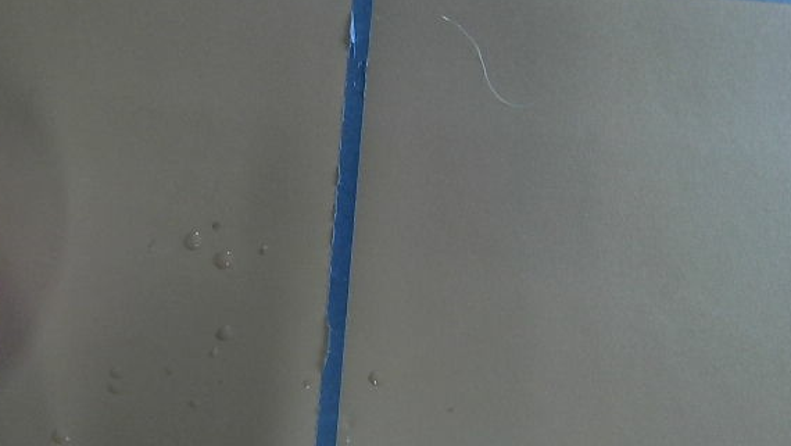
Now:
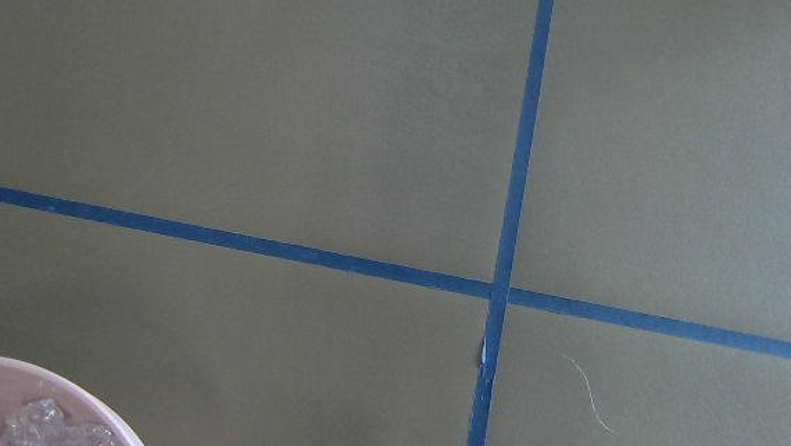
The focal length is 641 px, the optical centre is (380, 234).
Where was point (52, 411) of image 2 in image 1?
out of view
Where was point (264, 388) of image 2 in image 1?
[90, 102]
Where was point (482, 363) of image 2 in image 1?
[351, 43]
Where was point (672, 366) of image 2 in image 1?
[579, 20]
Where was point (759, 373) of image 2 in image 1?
[683, 18]
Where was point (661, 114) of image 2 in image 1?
out of view
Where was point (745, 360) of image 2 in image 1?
[667, 4]
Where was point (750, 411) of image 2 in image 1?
[671, 64]
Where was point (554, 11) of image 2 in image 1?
out of view
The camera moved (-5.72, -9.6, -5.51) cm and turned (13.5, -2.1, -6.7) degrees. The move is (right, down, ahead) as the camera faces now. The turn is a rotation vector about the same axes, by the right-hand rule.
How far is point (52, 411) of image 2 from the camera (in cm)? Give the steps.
In image 1: out of view, so can't triangulate
Depth ≈ 34.2 cm
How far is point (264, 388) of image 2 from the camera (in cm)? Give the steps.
In image 1: (90, 102)
Lens distortion: small
Corrected for the turn = (90, 102) rotated by (-13.5, 2.1, 6.7) degrees = (133, 225)
Shift in y = 225 - 388 = -163 px
Pixels from centre = 225 - 234 = -9 px
Depth = (focal length · move down - pixels from centre · move ahead) / shift = (641 · (-9.6) - (-9) · (-5.51)) / (-163) = (-6153.6 - 49.59) / (-163) = -6203.19 / (-163) = 38.1 cm
